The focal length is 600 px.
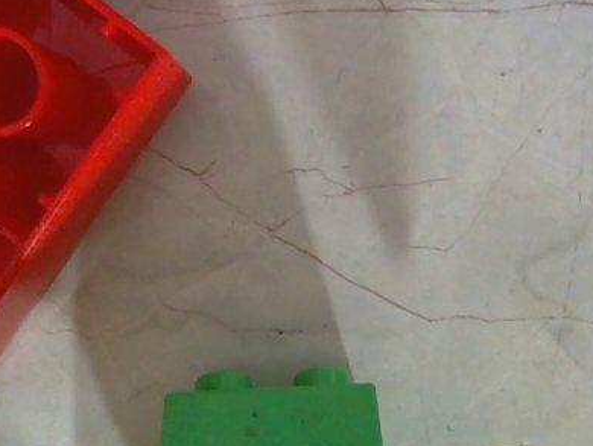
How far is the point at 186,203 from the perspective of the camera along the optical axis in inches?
3.85

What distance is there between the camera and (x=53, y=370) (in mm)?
100

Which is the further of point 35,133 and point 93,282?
point 93,282

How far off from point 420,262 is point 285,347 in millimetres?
27

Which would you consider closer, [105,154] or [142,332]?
[105,154]

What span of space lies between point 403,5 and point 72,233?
0.202ft

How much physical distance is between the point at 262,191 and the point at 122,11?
0.115 ft

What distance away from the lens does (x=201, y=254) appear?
0.323 feet

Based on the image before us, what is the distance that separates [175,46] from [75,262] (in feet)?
0.125

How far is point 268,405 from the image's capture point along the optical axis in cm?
8.4

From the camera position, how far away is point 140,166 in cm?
9.7

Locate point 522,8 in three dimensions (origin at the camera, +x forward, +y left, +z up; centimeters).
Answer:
(9.6, -3.6, 3.4)

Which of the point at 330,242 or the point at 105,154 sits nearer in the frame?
the point at 105,154

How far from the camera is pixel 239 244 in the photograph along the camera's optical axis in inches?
3.87

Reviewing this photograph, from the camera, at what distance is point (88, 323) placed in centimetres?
9.9

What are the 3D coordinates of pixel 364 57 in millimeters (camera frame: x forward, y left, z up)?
(96, -11, 26)

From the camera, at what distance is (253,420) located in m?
0.083

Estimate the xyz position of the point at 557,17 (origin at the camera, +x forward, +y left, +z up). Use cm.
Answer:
(9.6, -4.2, 3.3)

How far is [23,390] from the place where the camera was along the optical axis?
0.100 meters

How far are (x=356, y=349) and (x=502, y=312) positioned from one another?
26 mm

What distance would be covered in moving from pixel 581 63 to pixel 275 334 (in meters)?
0.067
